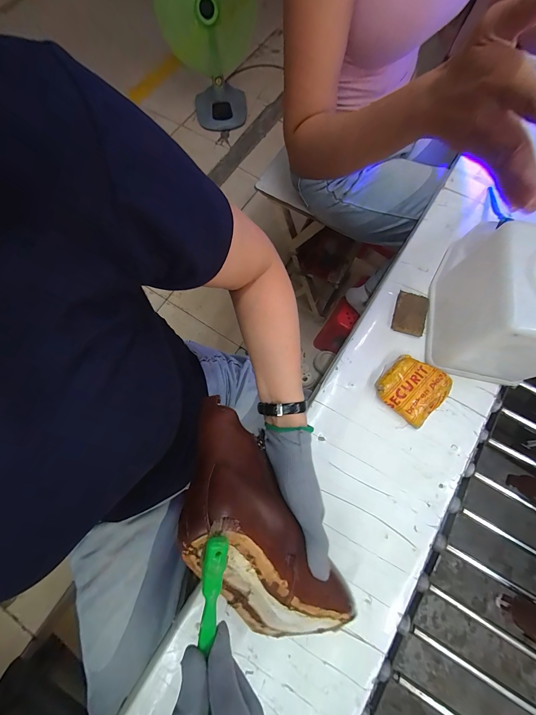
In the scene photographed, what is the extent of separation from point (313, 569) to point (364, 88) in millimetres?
679

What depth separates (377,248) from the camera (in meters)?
1.28

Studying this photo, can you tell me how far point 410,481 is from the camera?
424 mm

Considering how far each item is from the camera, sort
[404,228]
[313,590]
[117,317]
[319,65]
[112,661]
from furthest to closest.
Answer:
1. [404,228]
2. [112,661]
3. [319,65]
4. [313,590]
5. [117,317]

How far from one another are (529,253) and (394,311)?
179 mm

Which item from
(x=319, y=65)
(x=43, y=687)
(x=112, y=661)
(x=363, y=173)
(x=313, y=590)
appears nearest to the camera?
(x=313, y=590)

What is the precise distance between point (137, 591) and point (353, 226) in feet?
2.59

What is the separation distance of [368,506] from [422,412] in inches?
6.06

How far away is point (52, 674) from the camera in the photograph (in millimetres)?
790

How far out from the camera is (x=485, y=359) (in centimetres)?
39.6

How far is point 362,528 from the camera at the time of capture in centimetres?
40.8

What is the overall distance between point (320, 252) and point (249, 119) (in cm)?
125.7

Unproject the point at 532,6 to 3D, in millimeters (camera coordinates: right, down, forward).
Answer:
(156, -207, 172)

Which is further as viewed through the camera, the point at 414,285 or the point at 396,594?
the point at 414,285

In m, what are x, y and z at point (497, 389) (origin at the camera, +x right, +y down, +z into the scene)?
(0.354, 0.048, 0.460)

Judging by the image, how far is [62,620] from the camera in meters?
1.05

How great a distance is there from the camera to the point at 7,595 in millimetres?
214

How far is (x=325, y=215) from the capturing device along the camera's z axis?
0.69 m

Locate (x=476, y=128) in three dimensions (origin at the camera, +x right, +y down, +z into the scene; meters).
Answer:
(0.162, -0.177, 0.227)

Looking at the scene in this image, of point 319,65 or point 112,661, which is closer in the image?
point 319,65

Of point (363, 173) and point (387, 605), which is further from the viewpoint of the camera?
point (363, 173)

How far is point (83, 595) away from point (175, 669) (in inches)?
6.95

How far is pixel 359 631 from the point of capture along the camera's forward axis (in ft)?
1.23
